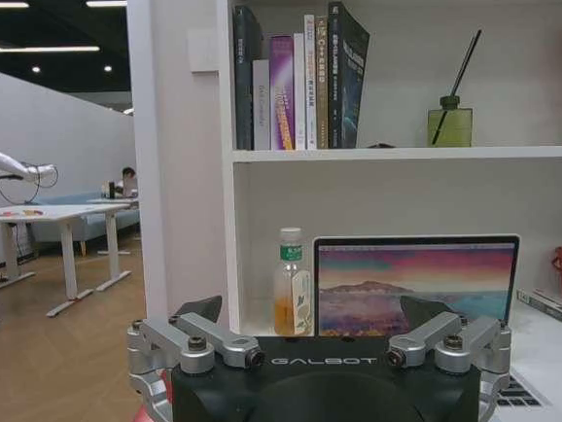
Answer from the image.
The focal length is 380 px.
- Estimate how far from the lens the spot at column 76, row 48 is. Roughly is fine. Tell me briefly.
- Around 177 in.
- Distance, the orange drink bottle near column 291, row 286 to the spot at column 368, row 85? Roughly is fine. Tell me briefly.
- My estimate is 19 in.
- What's the camera's distance to the laptop near column 414, row 286? Roughly is fine. Tell me briefly.
- About 22 in.
- Estimate depth: the orange drink bottle near column 291, row 286. Roughly is fine. Tell me briefly.
- It's 27 in away.
- The spot at column 467, row 217 vs the spot at column 47, row 249, which is nearer the lens? Tell me briefly.
- The spot at column 467, row 217 is closest.
- Distance of the spot at column 368, row 85 from the lens? Roughly is fine. Tell me briefly.
- 34 in or so.
